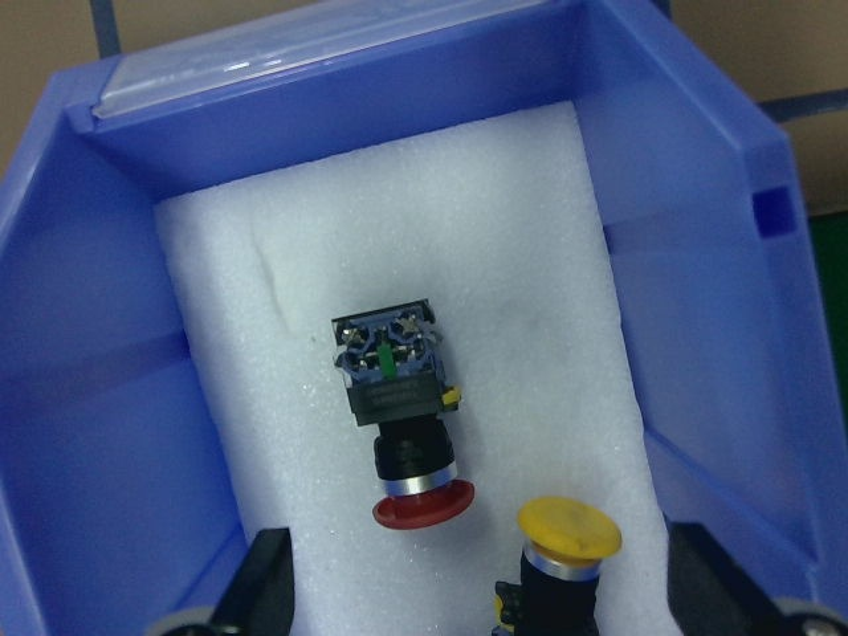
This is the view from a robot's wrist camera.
[request] Do we move right or left to line up with the red cap?
a. right b. left
[reply] b. left
[request] Side offset from my fingertips to the yellow button at (570, 529)?
a. 3.9 cm right b. 3.9 cm left
[reply] a. 3.9 cm right
[request] what is distance of the red cap to the camera
a. 43.5 cm b. 21.7 cm c. 30.7 cm d. 15.3 cm
[reply] b. 21.7 cm
[request] what's the forward distance to the yellow button at (570, 529) from the fingertips along the approach axis
a. 2.9 cm b. 12.9 cm c. 6.1 cm d. 27.1 cm
[reply] c. 6.1 cm
